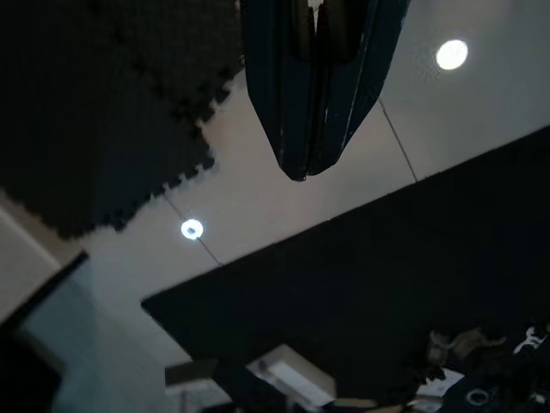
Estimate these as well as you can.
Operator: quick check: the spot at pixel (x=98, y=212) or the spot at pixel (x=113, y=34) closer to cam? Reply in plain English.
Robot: I'd say the spot at pixel (x=113, y=34).
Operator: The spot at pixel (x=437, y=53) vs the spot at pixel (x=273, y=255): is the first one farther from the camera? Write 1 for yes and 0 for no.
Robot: 0
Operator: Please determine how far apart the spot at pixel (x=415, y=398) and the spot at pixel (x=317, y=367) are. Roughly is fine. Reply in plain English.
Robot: It comes to 13 inches.
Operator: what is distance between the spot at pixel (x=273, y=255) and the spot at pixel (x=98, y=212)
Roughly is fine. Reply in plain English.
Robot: My estimate is 18 inches.
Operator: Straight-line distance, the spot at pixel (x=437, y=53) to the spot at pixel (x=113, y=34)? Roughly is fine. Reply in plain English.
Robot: Around 24 inches.
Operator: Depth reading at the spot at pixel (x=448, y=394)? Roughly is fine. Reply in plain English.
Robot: 40 inches.
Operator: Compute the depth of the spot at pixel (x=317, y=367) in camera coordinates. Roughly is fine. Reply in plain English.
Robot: 41 inches.
